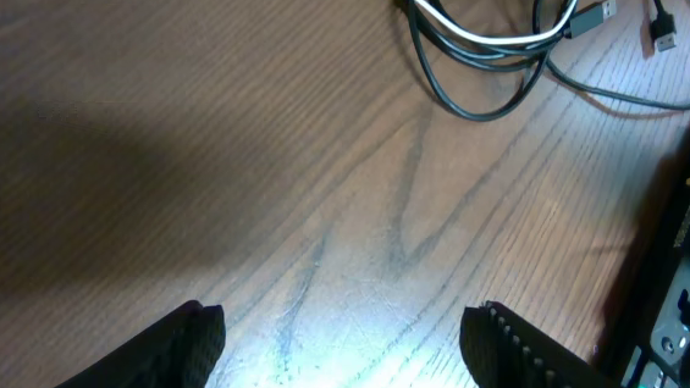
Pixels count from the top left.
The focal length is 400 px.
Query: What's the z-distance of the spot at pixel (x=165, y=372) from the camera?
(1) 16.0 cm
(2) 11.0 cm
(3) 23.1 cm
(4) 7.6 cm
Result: 4
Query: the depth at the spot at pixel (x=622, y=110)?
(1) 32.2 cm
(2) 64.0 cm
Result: 1
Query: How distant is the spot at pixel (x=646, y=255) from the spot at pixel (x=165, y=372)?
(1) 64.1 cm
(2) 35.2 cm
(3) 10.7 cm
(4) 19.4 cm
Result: 2
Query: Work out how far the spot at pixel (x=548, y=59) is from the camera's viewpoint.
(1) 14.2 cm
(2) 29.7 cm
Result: 2
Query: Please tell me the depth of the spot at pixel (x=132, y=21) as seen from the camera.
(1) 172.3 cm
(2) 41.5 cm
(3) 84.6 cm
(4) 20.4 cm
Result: 4
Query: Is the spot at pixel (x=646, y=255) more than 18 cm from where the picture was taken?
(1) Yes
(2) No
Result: 1
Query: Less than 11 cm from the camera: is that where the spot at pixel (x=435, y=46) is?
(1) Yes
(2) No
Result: 2
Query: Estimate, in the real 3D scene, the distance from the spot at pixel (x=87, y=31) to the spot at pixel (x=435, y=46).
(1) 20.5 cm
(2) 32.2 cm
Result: 1
